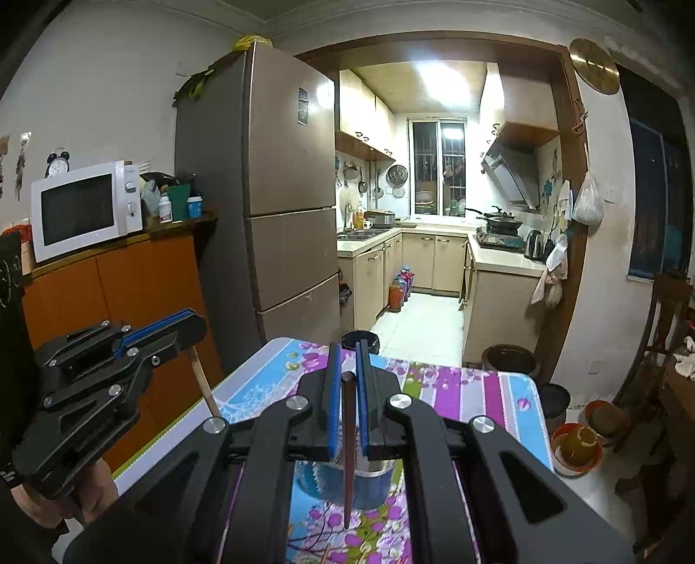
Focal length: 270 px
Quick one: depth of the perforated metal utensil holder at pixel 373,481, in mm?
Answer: The camera sees the perforated metal utensil holder at pixel 373,481 at a depth of 258 mm.
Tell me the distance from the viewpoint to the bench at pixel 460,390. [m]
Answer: In this image, the depth of the bench at pixel 460,390 is roughly 0.556 m.
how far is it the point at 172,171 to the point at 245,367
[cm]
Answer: A straight line from the point at 172,171 to the point at 245,367 would be 106.0 cm long.
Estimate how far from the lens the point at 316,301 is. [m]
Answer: The distance from the camera to the point at 316,301 is 1.244 m.
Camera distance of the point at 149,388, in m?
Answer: The distance from the camera to the point at 149,388 is 0.719 m.
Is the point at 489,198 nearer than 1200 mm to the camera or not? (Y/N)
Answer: N
